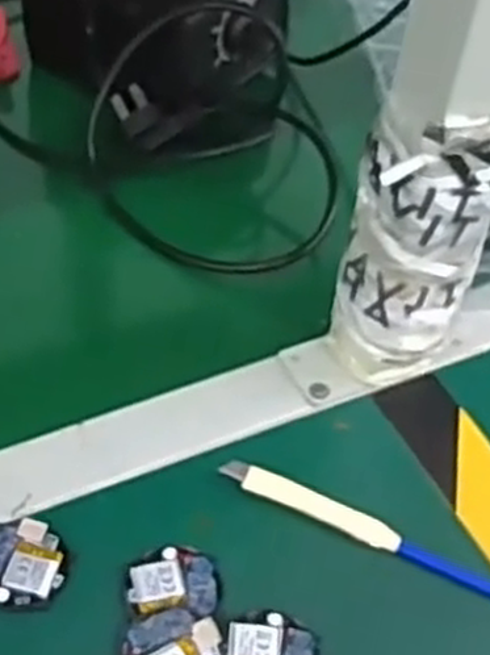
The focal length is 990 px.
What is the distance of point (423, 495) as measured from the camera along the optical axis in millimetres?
485

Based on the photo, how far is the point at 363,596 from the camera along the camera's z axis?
0.436 meters

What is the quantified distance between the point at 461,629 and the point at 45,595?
0.185 m

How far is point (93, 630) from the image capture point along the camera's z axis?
41.5 centimetres

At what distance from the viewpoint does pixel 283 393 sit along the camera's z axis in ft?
1.697

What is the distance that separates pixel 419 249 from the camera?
454 mm

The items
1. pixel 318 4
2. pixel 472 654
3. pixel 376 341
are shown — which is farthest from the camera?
pixel 318 4

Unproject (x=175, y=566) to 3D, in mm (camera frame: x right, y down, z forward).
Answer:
(-31, 108, 436)

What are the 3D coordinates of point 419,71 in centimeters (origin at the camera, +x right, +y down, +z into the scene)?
(6.8, -9.9, 40.9)

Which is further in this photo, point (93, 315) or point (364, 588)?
point (93, 315)

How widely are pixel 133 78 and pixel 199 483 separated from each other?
11.50 inches

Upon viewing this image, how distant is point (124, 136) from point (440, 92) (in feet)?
0.954

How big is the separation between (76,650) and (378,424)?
195 mm

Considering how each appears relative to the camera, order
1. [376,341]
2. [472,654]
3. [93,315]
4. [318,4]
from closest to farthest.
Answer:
[472,654], [376,341], [318,4], [93,315]

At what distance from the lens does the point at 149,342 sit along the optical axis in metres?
1.124

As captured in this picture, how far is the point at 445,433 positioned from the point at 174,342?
2.050 ft

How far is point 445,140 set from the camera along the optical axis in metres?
0.408

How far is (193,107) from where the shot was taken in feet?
2.093

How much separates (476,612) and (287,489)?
0.101 meters

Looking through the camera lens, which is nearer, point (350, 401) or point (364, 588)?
point (364, 588)

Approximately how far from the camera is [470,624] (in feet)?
1.432

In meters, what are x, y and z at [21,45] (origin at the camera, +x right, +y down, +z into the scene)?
(-0.160, -0.200, 0.719)

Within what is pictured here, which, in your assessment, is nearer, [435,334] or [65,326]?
[435,334]
